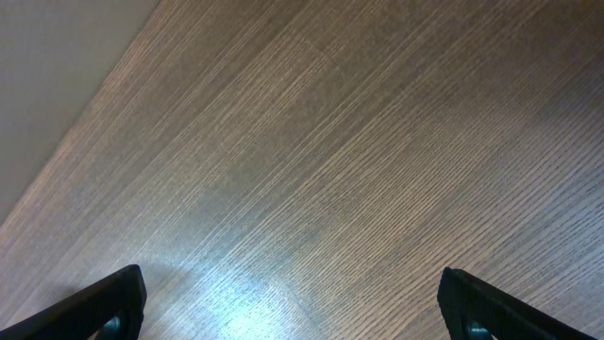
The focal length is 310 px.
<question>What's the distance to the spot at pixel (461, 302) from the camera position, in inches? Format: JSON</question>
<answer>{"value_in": 3.3}</answer>
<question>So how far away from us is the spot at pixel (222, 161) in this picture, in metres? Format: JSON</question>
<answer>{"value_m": 0.294}</answer>
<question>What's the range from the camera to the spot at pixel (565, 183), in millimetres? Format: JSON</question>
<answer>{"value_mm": 216}</answer>
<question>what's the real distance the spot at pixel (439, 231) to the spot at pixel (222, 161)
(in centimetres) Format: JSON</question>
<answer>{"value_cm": 19.9}</answer>
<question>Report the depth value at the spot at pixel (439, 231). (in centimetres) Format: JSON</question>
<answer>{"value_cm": 23.8}</answer>
